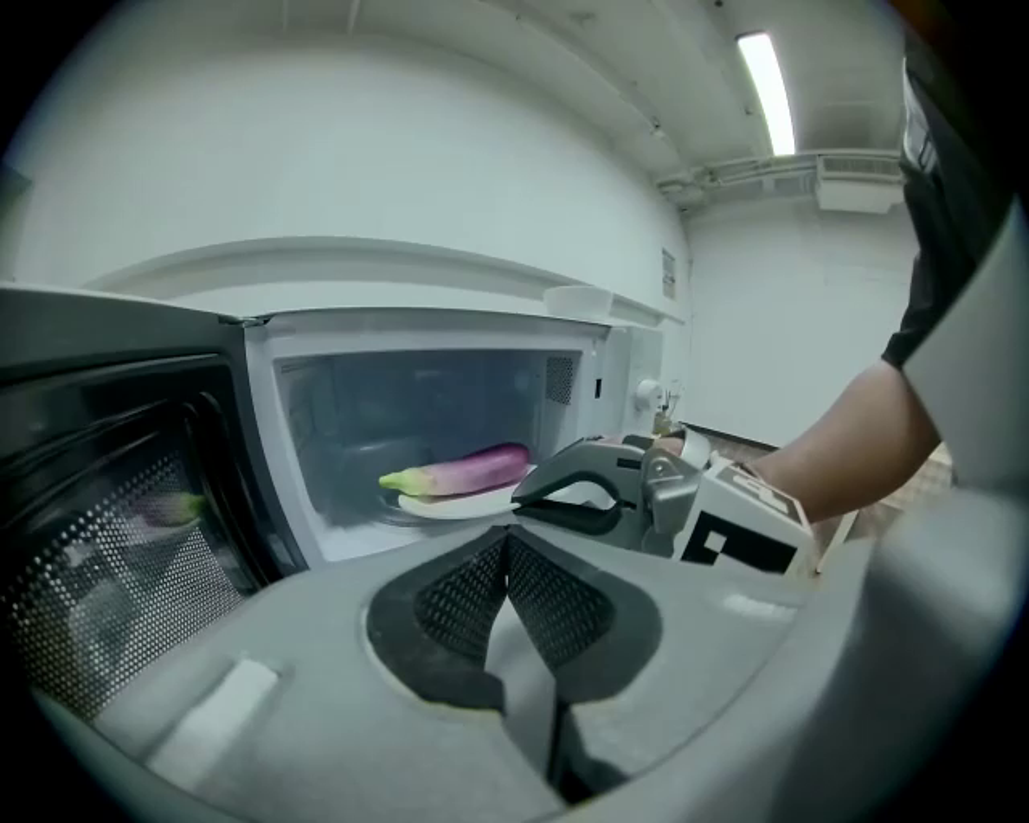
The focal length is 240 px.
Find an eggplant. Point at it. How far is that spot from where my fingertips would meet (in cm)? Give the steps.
Where the fingertips would meet: pixel (525, 520), depth ≈ 11.0 cm
Eggplant: pixel (494, 466), depth ≈ 24.3 cm
Forward = object depth - fingertip depth = 24.3 - 11.0 = 13.3 cm
Right of the fingertips ≈ -2.2 cm
Down from the fingertips ≈ 0.6 cm
Distance = sqrt(forward^2 + right^2 + down^2) = sqrt(13.3^2 + (-2.2)^2 + 0.6^2) = 13.5 cm
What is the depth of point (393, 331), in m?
0.162
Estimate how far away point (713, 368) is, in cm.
253.1
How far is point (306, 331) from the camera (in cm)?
13.3
